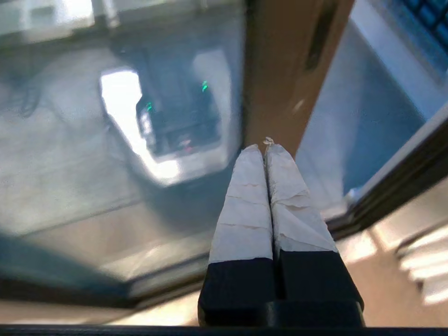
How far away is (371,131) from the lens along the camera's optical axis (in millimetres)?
1491

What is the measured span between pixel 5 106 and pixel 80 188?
0.616m

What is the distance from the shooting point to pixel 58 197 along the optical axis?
4.414 ft

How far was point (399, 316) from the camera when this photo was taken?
3.504 feet

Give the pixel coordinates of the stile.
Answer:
(278, 83)

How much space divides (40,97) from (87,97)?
232mm

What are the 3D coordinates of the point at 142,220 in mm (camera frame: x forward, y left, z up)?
(1304, 348, -227)

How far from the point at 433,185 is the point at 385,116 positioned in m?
0.785

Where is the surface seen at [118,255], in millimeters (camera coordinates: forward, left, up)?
(1228, 424, -353)

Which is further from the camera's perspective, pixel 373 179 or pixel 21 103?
pixel 21 103

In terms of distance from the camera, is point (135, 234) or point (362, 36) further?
point (362, 36)

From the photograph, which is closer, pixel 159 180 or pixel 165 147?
pixel 165 147

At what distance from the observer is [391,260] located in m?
1.224

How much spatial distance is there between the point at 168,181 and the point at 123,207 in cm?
21.8

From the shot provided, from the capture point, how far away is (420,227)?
0.975m

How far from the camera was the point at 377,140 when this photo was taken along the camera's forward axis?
1.468 meters

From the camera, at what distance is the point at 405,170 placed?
2.974ft

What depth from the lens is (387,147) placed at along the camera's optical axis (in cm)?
145.2
